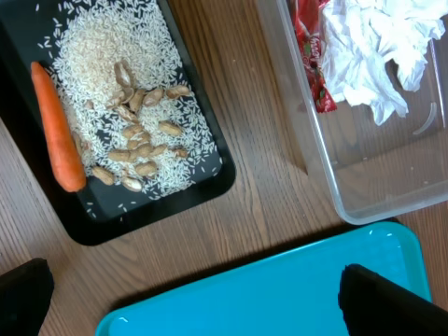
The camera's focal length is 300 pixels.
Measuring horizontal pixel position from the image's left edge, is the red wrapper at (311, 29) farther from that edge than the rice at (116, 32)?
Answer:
yes
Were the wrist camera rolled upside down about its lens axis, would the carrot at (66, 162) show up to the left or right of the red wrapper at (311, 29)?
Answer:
right
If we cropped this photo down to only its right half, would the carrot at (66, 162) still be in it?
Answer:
no
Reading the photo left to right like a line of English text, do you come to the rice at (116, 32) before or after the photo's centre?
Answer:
before
